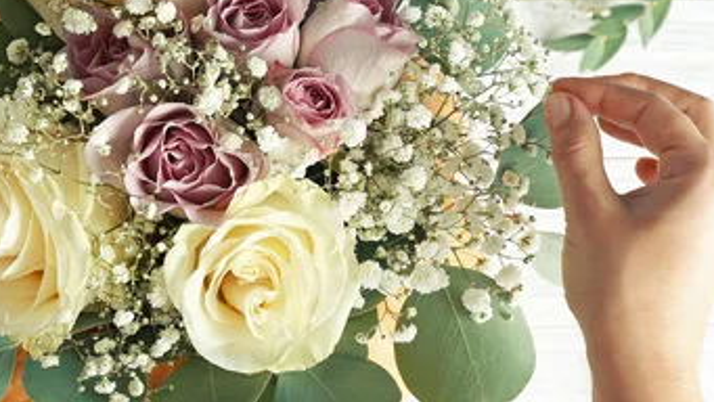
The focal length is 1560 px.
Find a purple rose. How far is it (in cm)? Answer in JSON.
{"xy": [172, 160], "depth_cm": 68.4}
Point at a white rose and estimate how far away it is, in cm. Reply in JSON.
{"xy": [15, 227], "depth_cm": 67.6}
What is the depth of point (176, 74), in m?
0.70
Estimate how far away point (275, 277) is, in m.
0.66
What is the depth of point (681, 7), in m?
1.04
